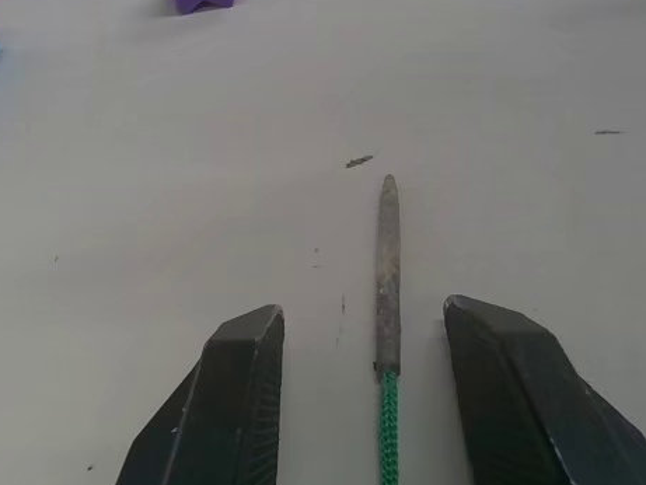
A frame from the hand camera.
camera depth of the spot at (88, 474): 0.093 meters
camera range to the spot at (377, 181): 0.139 meters
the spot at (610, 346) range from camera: 0.100 meters
